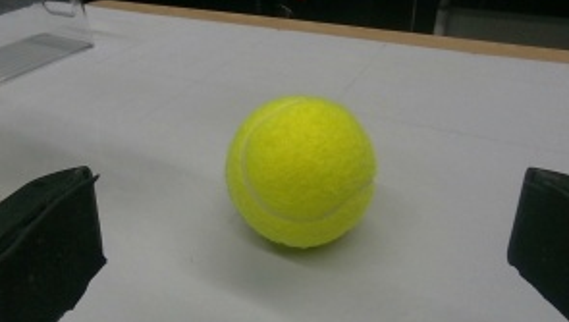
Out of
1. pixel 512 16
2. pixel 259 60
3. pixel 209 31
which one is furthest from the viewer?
pixel 512 16

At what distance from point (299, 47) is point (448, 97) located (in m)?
0.16

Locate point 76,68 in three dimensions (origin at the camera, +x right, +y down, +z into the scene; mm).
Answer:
(-194, -86, 384)

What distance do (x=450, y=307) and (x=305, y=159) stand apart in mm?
85

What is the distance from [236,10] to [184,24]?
112.8 cm

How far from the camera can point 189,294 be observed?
175mm

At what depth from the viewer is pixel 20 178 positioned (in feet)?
0.80

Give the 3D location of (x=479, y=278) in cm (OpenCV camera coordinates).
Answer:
(8.4, 5.1, 18.2)

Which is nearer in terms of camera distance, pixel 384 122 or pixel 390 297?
pixel 390 297

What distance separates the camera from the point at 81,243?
77 millimetres

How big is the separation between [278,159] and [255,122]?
0.02 m

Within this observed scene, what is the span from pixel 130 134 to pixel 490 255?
0.750 feet

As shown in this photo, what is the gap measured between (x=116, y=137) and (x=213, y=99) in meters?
0.08

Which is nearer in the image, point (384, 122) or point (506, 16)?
point (384, 122)

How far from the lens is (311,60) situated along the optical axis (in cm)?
38.8

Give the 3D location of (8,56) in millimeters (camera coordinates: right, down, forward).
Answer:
(-242, -91, 358)

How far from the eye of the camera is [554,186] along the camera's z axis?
3.22 inches

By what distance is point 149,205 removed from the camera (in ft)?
0.73

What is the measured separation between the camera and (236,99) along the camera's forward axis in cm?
32.4

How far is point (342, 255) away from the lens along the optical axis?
19.3 cm

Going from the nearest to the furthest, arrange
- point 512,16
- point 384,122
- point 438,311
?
point 438,311 → point 384,122 → point 512,16

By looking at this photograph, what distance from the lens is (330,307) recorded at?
17.0cm

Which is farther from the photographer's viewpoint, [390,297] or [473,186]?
[473,186]
